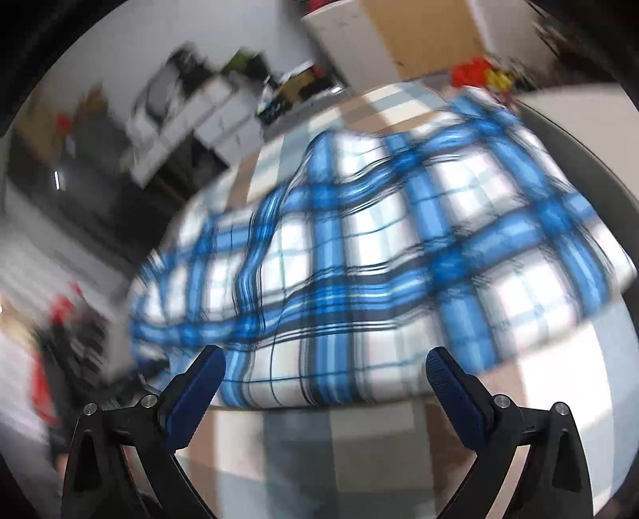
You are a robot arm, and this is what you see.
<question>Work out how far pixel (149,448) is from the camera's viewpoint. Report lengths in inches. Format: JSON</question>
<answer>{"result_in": 1.6}</answer>
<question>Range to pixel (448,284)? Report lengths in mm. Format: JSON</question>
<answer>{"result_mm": 138}</answer>
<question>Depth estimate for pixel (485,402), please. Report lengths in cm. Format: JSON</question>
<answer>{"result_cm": 6.1}</answer>
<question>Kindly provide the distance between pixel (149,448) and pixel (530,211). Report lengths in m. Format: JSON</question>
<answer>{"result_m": 0.206}</answer>
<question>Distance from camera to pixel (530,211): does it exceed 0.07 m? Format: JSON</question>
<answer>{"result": true}</answer>
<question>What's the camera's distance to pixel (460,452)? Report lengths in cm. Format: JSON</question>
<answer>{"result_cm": 10.6}</answer>
